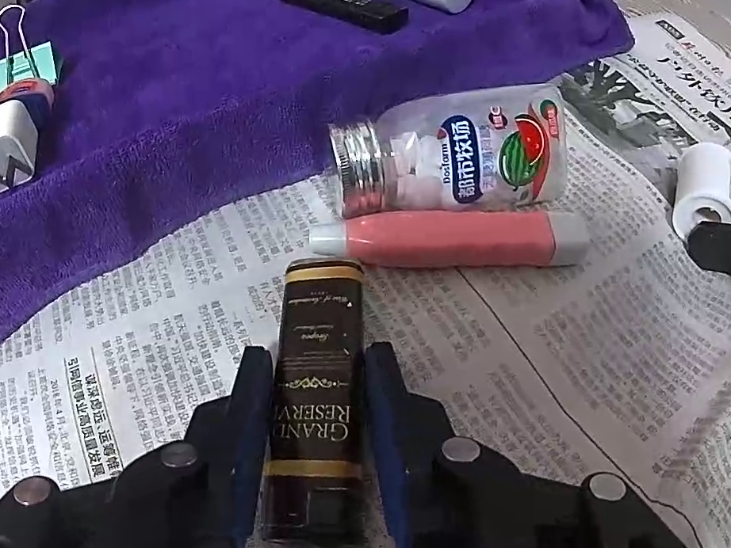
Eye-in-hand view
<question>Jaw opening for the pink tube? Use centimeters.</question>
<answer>1.7 centimeters</answer>
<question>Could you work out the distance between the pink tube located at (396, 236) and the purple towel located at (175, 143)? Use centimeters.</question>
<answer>7.2 centimeters</answer>
